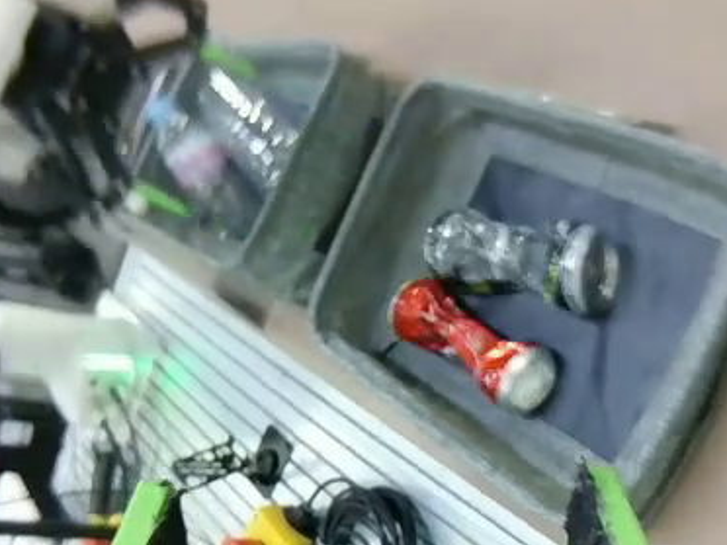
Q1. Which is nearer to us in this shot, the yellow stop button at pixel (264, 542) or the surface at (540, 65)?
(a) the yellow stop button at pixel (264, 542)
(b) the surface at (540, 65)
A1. (b)

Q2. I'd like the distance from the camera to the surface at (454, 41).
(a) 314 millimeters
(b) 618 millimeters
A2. (b)

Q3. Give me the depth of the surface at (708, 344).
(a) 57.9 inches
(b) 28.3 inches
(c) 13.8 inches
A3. (c)

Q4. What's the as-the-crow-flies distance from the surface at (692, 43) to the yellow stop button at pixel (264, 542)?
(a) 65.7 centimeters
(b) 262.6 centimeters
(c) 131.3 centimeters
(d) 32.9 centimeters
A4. (a)

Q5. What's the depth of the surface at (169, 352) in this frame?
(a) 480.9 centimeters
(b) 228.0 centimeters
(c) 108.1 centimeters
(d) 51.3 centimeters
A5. (c)

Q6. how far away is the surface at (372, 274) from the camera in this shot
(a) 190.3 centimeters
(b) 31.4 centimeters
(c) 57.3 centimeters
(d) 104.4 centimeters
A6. (c)

